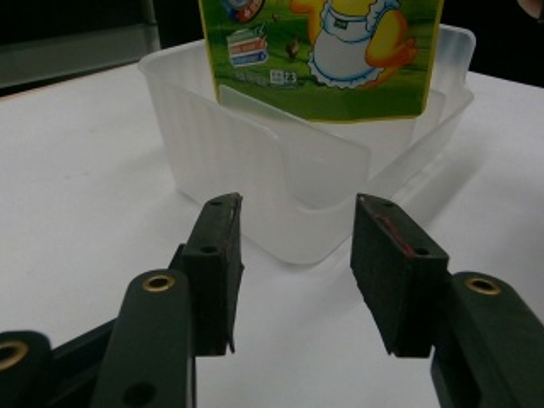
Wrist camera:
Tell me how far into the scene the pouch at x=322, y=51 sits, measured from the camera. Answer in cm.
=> 22.7 centimeters
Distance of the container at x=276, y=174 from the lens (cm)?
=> 17.3 centimeters
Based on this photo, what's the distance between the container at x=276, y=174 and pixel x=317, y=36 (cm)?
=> 10.4 centimeters
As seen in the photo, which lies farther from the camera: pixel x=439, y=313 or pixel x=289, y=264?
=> pixel x=289, y=264
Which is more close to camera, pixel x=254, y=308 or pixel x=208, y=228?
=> pixel x=208, y=228
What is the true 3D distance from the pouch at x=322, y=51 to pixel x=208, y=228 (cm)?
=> 18.0 centimeters
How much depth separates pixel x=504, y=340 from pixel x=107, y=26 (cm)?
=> 155.2 centimeters
